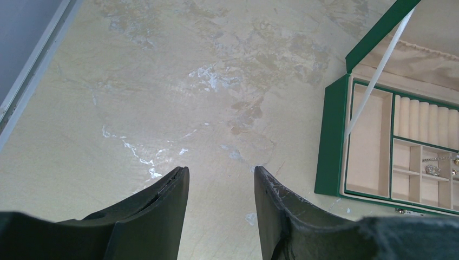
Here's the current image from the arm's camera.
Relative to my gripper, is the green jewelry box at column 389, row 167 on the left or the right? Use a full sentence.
In the photo, the green jewelry box at column 389, row 167 is found to the right of the gripper.
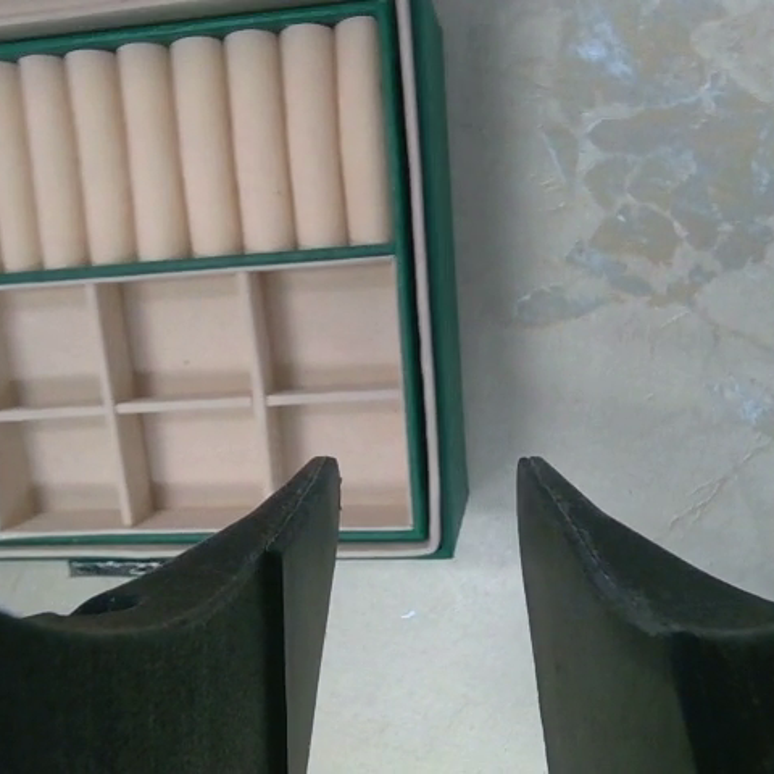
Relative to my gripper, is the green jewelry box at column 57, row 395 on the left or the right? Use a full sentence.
In the photo, the green jewelry box at column 57, row 395 is found to the left of the gripper.
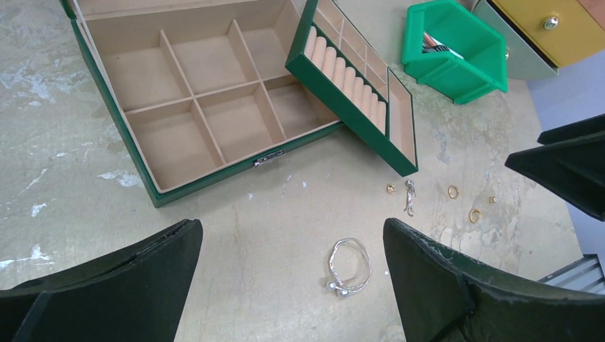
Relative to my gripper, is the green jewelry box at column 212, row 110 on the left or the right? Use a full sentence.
In the photo, the green jewelry box at column 212, row 110 is found to the left of the gripper.
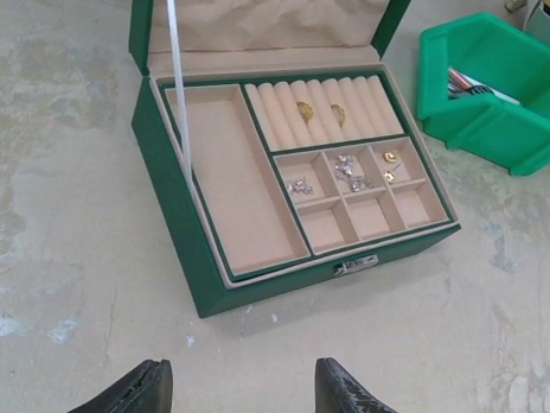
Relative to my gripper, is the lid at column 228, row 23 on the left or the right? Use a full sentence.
In the photo, the lid at column 228, row 23 is found to the left of the gripper.
